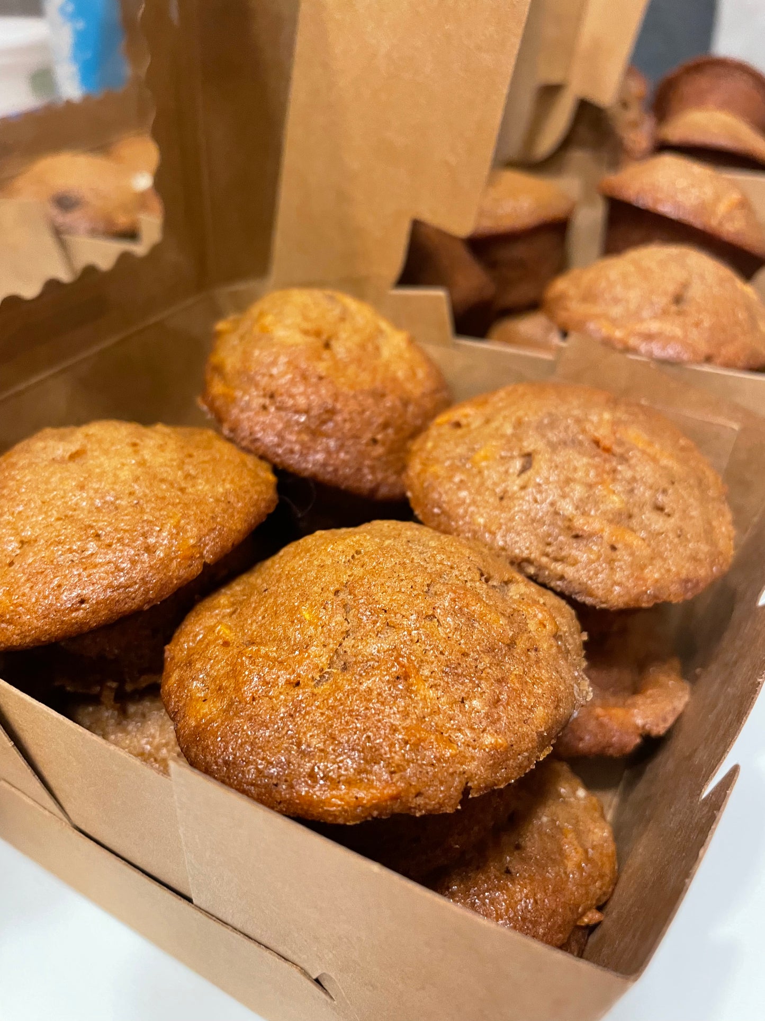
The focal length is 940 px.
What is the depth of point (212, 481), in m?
0.207
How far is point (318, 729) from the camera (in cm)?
16.8
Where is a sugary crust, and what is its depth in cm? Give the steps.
Position in the image: (374, 674)
Opposite edges: (162, 695), (578, 656)
Apparent size = √((578 − 162)² + (695 − 656)²) = 418 px
True size ≈ 7.8 cm
Depth = focal length × true size / apparent size = 940 × 7.8 / 418 = 17.5 cm
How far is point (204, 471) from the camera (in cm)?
20.9
